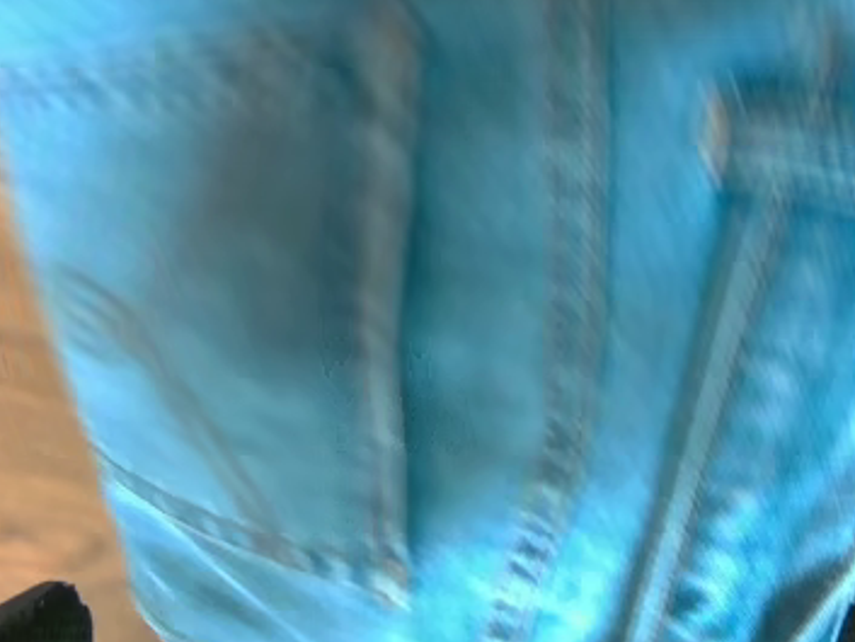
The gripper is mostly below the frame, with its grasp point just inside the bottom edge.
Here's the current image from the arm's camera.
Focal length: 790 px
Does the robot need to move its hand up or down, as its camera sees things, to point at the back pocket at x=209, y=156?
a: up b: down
a
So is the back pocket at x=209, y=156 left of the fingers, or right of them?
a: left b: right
a
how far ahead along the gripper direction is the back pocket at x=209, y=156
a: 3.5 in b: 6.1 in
b
